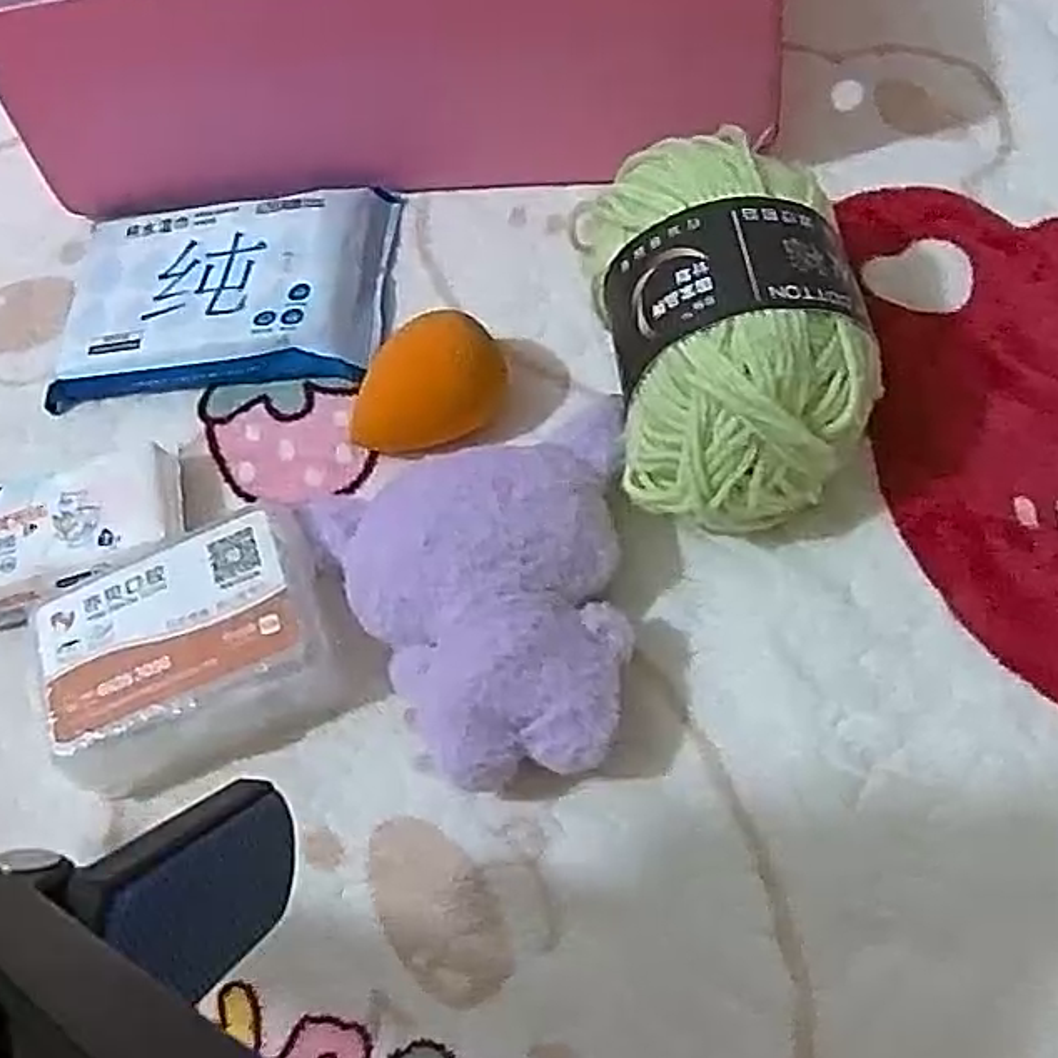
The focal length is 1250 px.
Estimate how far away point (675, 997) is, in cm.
29.8
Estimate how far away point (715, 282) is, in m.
0.33
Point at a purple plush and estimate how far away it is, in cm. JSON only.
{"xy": [484, 561], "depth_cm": 32.8}
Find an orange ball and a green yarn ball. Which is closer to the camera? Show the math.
Orange ball: at (438, 381), depth ≈ 37.1 cm
Green yarn ball: at (743, 418), depth ≈ 32.3 cm
Compare the depths: 32.3 < 37.1
Answer: green yarn ball
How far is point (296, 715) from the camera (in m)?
0.34
